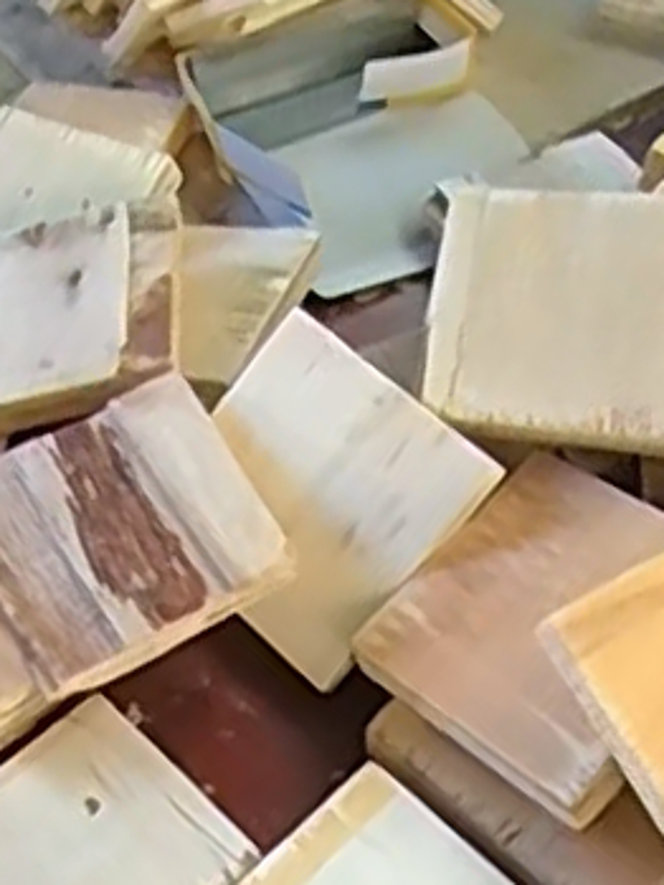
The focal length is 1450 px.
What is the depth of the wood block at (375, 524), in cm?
47.0
